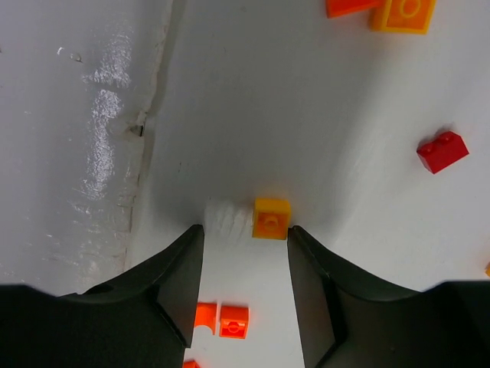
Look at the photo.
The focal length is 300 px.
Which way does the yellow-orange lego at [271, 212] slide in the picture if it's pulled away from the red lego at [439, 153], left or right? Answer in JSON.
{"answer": "left"}

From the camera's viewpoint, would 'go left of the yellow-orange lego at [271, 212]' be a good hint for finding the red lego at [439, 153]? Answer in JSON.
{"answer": "no"}

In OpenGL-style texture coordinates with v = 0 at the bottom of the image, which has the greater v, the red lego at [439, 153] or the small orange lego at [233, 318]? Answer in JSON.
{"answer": "the red lego"}

